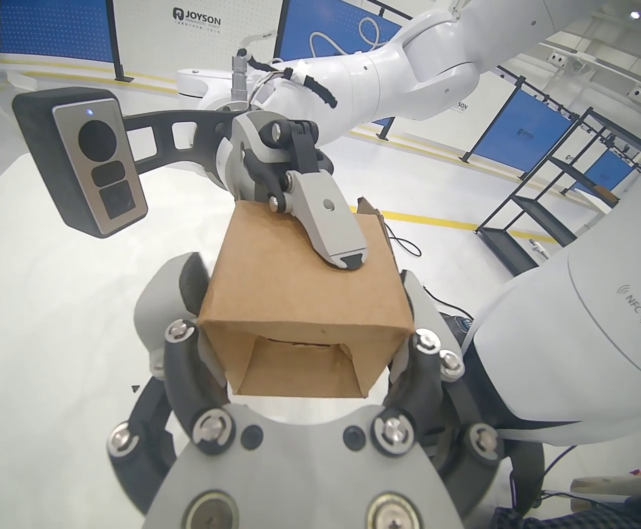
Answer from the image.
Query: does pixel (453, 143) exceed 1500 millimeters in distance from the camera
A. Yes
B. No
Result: A.
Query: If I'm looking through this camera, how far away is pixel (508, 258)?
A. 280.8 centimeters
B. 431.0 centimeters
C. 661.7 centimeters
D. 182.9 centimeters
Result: D.
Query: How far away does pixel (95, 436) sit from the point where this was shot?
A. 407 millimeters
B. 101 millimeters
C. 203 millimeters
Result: C.
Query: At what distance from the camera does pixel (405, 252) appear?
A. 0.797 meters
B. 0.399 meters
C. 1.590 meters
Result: C.
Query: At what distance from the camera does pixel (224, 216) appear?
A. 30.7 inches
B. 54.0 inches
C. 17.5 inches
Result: C.
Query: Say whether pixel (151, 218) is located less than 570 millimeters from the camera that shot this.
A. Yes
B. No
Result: A.
